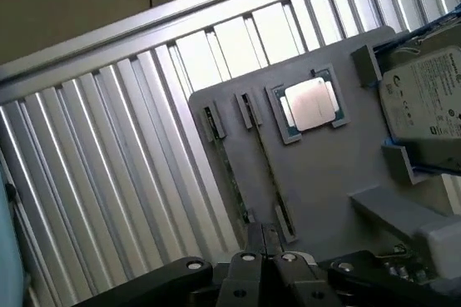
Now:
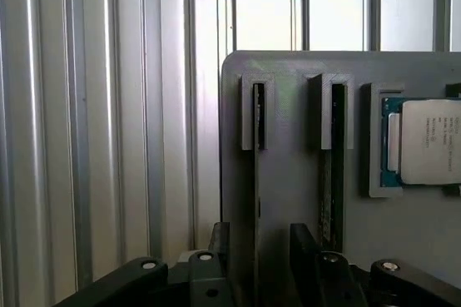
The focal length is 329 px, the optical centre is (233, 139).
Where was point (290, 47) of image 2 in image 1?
[221, 80]
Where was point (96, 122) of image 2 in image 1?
[135, 154]
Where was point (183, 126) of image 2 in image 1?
[180, 141]
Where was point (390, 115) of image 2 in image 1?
[281, 98]
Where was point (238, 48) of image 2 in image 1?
[194, 91]
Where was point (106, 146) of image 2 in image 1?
[145, 164]
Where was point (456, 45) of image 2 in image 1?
[311, 46]
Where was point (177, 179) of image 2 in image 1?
[187, 169]
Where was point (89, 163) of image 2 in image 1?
[139, 176]
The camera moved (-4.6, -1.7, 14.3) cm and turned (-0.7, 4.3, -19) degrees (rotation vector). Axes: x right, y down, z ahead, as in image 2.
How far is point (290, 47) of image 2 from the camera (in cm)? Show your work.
In image 1: (221, 80)
Lens distortion: small
With the camera's turn undone = (221, 80) rotated by (0.7, -4.3, 19) degrees = (217, 71)
Disparity in x = 217 - 290 = -73 px
Pixels from centre = 217 - 233 = -16 px
Depth = (focal length * move right - pixels from centre * move ahead) / disparity = (329 * (-4.6) - (-16) * 14.3) / (-73) = (-1513.4 - (-228.8)) / (-73) = -1284.6 / (-73) = 17.6 cm
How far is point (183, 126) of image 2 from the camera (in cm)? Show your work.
In image 1: (180, 141)
Lens distortion: small
With the camera's turn undone = (180, 141) rotated by (0.7, -4.3, 19) degrees = (158, 115)
Disparity in x = 158 - 183 = -25 px
Pixels from centre = 158 - 233 = -75 px
Depth = (focal length * move right - pixels from centre * move ahead) / disparity = (329 * (-4.6) - (-75) * 14.3) / (-25) = (-1513.4 - (-1072.5)) / (-25) = -440.9 / (-25) = 17.6 cm
